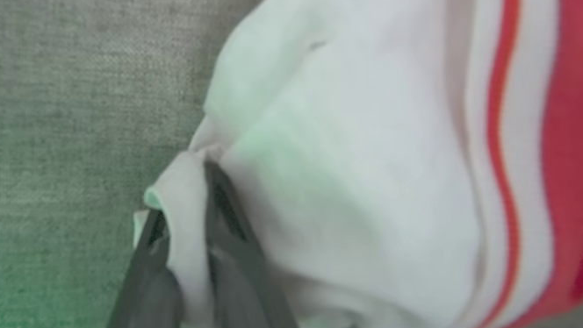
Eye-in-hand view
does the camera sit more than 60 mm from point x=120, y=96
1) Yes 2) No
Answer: 1
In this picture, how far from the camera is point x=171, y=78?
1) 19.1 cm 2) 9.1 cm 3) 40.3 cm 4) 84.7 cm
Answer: 2
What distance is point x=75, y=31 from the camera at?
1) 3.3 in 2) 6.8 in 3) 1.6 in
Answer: 1
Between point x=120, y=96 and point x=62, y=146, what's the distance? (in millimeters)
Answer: 16 mm
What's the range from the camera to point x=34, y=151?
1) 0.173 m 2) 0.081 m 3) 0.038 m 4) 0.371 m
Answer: 2
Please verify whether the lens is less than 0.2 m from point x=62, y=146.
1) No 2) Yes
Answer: 2
